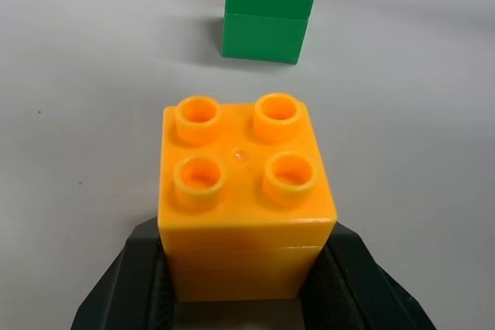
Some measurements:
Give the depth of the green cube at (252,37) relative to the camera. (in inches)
5.2 in
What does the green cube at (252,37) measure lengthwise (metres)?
0.029 m
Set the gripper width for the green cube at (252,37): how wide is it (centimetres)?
1.6 cm
